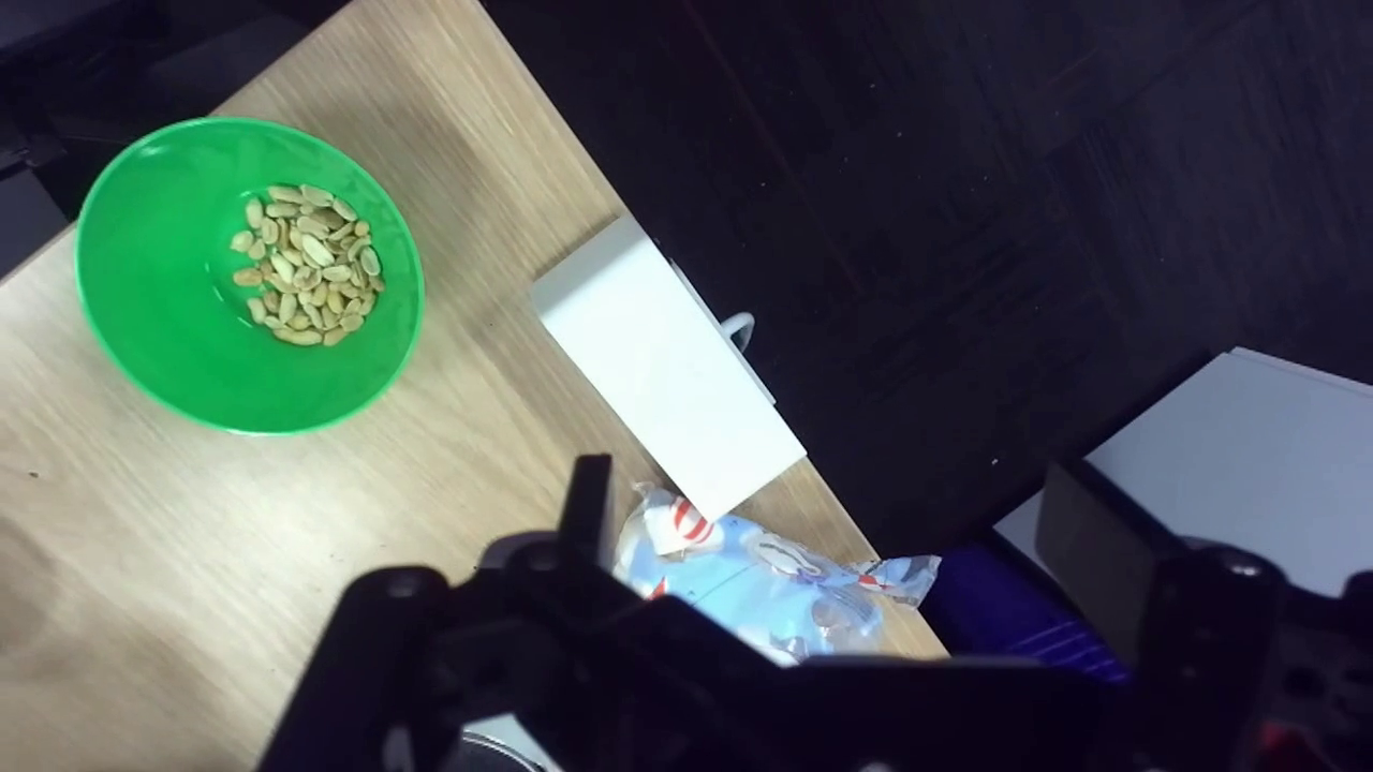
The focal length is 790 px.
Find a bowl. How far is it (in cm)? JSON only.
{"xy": [254, 384], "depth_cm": 42.4}
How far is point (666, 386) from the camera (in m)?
0.455
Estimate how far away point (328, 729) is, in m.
0.083
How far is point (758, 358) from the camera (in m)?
1.338
